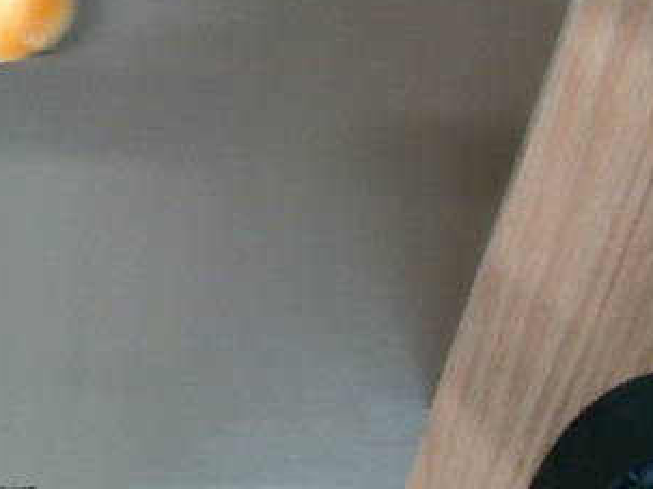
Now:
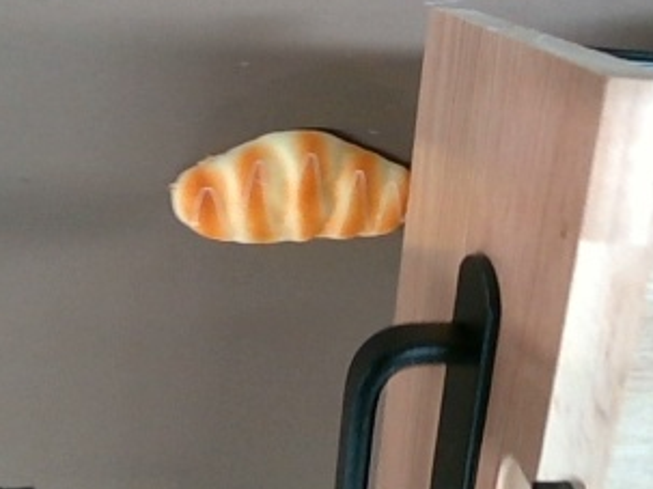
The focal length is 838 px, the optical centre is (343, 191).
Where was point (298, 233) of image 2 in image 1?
out of view
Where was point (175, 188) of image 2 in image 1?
out of view
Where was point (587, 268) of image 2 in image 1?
out of view
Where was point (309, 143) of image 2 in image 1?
out of view
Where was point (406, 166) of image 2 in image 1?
out of view
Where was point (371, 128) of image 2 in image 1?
out of view
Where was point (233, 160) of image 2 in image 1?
out of view
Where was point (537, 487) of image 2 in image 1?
on the gripper
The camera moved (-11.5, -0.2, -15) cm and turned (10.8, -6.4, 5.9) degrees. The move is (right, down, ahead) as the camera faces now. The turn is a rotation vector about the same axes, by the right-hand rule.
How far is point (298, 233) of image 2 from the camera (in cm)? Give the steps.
Same point in image 1: out of view, so can't triangulate
Estimated depth ~ 45.5 cm
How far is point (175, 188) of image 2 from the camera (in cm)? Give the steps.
Same point in image 1: out of view, so can't triangulate
Estimated depth ~ 45.3 cm
